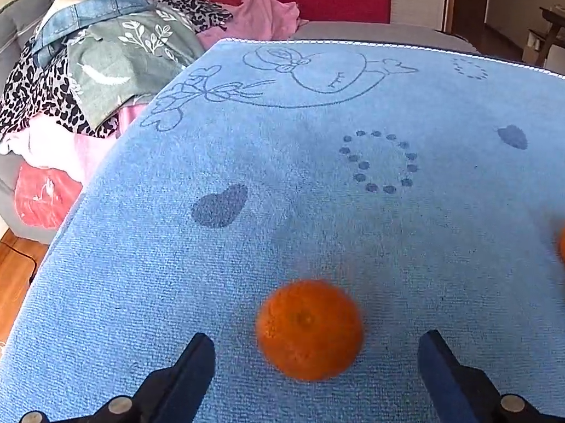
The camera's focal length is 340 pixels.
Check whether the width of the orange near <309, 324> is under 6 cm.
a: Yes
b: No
a
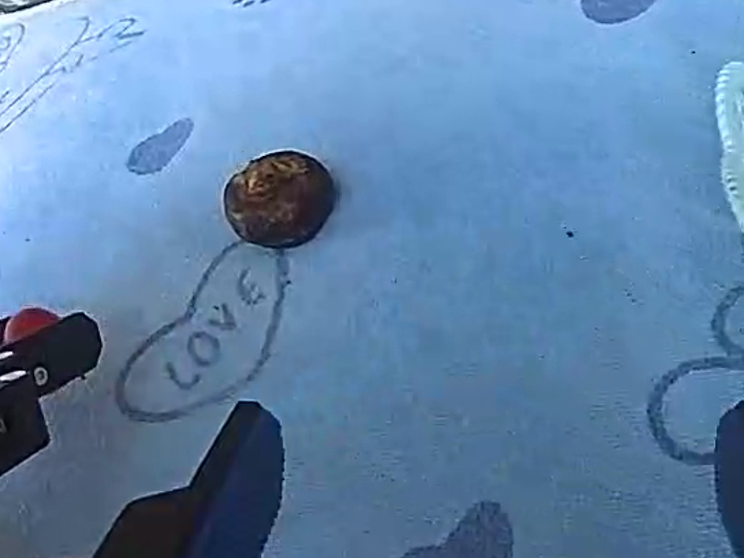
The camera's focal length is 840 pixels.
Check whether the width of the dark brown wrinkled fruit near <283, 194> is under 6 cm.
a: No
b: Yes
b
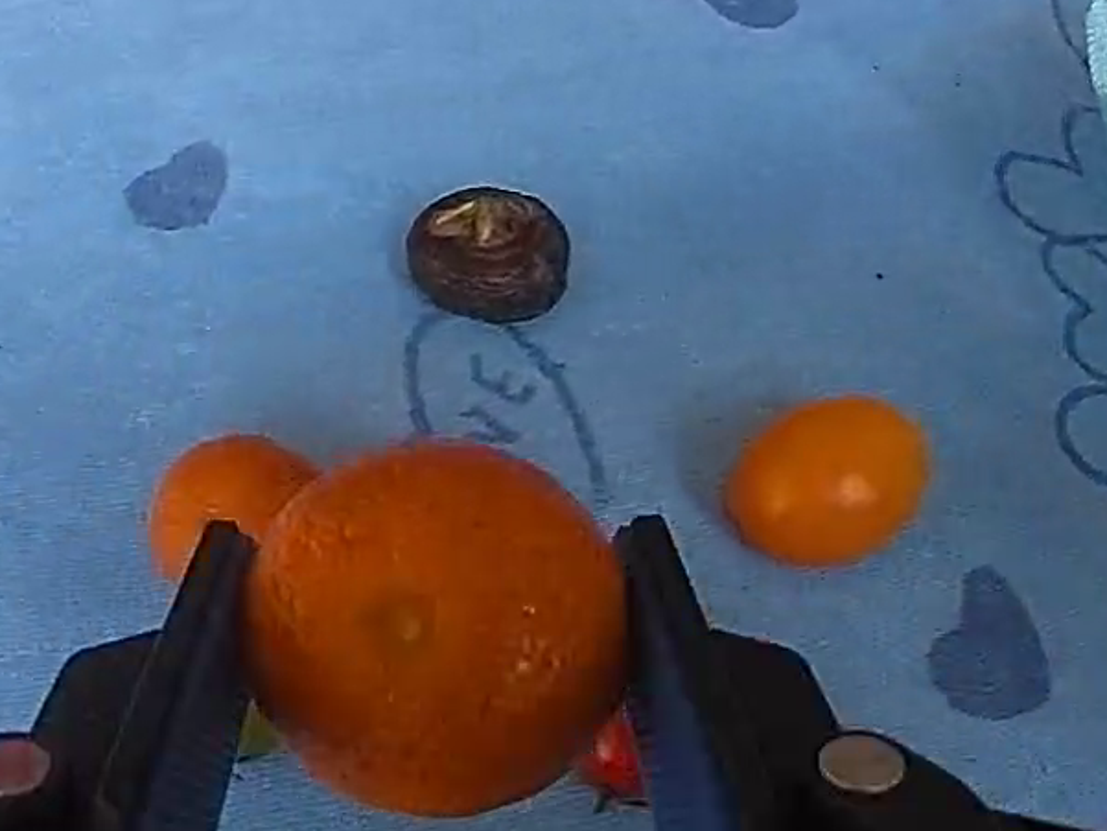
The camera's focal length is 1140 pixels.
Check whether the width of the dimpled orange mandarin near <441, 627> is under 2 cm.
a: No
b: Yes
a
